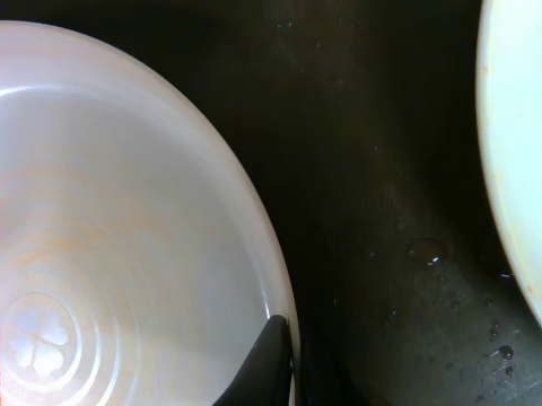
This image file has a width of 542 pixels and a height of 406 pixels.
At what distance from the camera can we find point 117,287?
0.121 m

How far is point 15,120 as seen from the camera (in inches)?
5.05

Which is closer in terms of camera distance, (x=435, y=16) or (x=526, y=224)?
(x=526, y=224)

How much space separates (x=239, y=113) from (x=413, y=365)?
0.284 feet

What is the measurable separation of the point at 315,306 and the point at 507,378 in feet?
0.172

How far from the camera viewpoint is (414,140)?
3.79 inches

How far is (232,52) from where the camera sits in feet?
0.364

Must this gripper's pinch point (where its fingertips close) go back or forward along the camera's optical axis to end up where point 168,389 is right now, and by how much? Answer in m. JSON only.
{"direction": "forward", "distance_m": 0.019}

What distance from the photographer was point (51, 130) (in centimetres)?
12.6

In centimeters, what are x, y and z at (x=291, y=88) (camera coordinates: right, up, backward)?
(0.6, 3.3, -10.6)

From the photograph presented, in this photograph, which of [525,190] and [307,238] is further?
[307,238]

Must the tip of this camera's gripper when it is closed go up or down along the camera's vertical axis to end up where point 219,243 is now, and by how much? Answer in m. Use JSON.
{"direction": "up", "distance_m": 0.023}

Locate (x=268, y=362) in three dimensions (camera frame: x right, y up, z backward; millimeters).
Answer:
(0, -30, -68)

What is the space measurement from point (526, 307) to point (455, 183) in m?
0.036

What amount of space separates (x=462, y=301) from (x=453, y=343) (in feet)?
0.038

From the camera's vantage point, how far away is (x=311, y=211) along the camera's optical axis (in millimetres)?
104

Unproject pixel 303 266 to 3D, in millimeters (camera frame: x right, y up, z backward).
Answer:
(9, -18, -105)

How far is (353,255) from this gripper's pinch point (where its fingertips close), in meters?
0.027

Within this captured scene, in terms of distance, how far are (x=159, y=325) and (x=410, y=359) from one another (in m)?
0.075

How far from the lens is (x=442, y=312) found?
3.72 inches

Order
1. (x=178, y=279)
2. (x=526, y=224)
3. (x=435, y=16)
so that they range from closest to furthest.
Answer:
1. (x=526, y=224)
2. (x=435, y=16)
3. (x=178, y=279)

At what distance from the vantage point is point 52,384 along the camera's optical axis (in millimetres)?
125

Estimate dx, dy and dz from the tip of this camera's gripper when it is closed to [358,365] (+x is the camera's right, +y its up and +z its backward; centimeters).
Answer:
(1.9, -1.1, -0.6)

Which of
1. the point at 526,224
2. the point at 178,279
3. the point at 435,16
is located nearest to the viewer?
the point at 526,224

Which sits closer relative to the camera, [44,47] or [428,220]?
[428,220]

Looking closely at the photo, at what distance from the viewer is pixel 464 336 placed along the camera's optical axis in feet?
0.305

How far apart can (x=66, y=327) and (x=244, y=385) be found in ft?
0.296
